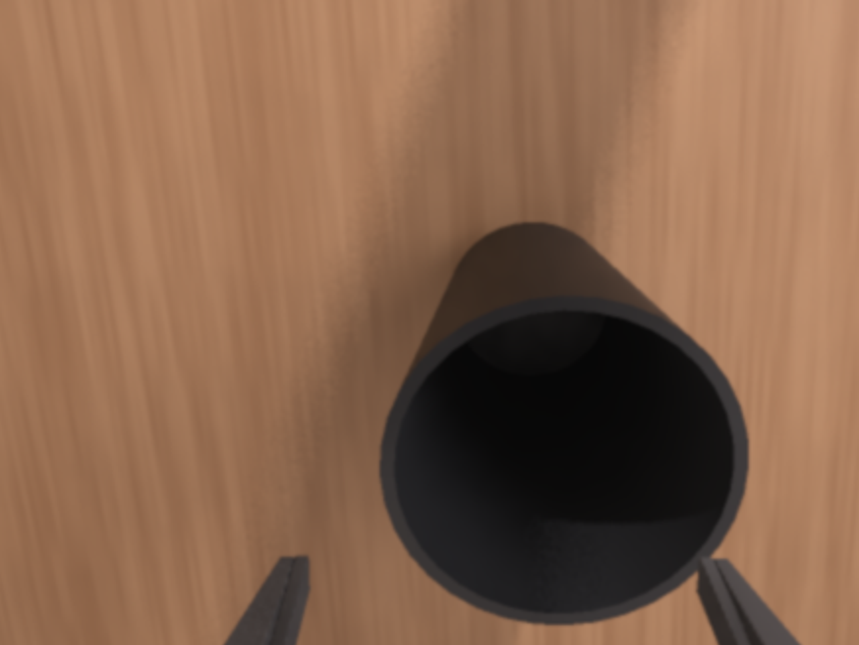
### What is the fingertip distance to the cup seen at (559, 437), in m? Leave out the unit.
0.087

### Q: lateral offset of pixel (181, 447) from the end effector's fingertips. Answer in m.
0.100 to the left

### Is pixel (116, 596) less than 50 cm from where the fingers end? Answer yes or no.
yes

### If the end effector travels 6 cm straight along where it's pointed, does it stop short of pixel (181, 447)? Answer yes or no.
yes

